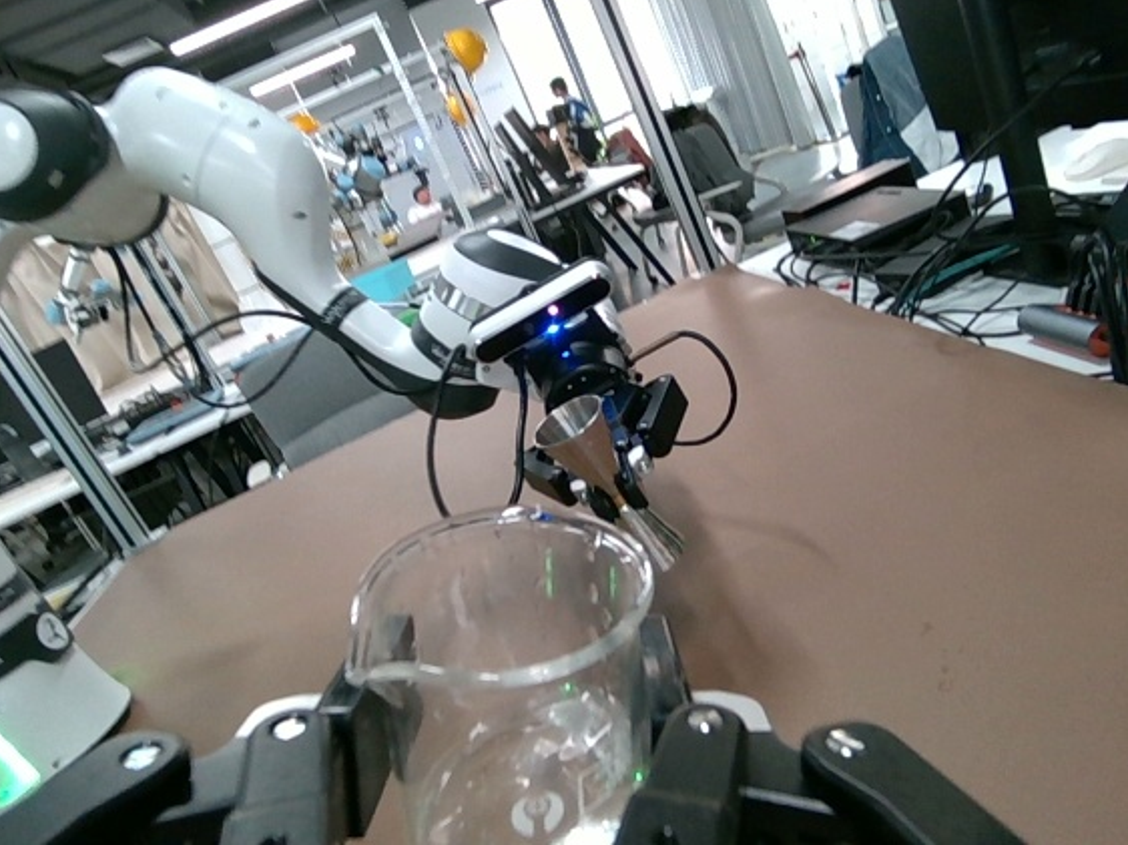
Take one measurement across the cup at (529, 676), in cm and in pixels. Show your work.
Real size ≈ 5.1 cm
Endpoints: (348, 676), (641, 676)
Apparent size = 641 − 348 = 293 px
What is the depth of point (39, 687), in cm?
72.7
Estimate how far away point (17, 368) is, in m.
1.269
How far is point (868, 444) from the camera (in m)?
0.684
